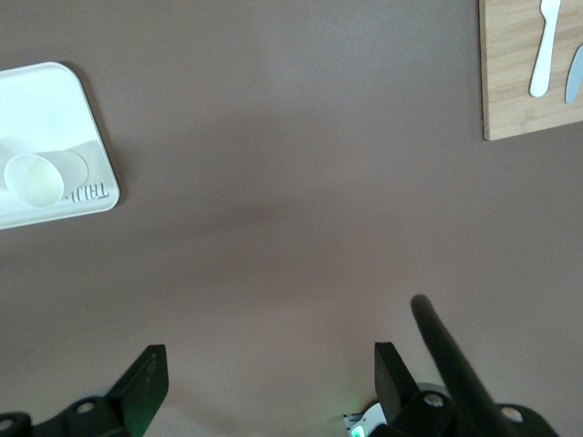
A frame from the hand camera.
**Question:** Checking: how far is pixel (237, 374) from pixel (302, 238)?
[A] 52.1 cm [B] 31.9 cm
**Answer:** [B] 31.9 cm

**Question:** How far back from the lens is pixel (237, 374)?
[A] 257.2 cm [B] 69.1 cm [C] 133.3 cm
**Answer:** [B] 69.1 cm

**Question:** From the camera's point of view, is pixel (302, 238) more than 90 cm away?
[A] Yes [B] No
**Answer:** [B] No

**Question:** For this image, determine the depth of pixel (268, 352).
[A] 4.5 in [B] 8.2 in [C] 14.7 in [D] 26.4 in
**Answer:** [D] 26.4 in

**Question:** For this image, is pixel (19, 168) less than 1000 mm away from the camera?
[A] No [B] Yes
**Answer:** [B] Yes

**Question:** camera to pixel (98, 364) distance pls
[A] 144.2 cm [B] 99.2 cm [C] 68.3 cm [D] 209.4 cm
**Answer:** [C] 68.3 cm

